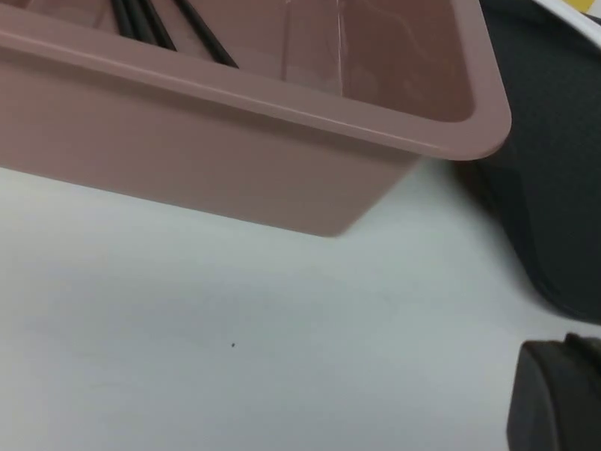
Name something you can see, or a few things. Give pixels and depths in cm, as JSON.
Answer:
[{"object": "bin", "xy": [157, 132], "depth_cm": 23.1}]

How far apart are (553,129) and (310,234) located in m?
0.188

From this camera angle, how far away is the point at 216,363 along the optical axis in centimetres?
23.8

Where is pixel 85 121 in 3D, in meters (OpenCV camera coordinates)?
(-0.073, -0.035, 0.229)

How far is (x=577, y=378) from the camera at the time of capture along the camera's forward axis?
101 millimetres

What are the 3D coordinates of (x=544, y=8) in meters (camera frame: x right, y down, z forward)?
(0.174, -0.154, 0.481)

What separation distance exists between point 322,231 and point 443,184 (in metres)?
0.093

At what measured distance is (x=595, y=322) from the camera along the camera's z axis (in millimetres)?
309

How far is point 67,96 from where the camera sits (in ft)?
0.711

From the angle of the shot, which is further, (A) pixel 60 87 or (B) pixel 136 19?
(B) pixel 136 19

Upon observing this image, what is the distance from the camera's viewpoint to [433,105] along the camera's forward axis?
0.879 ft

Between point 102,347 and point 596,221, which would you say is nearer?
point 102,347

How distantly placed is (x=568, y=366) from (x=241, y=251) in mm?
183

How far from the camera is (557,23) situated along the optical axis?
49.0 centimetres

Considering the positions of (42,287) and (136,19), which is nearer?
(42,287)

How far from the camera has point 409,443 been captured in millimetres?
242

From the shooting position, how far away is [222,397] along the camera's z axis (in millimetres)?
230

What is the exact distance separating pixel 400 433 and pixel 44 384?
0.123m
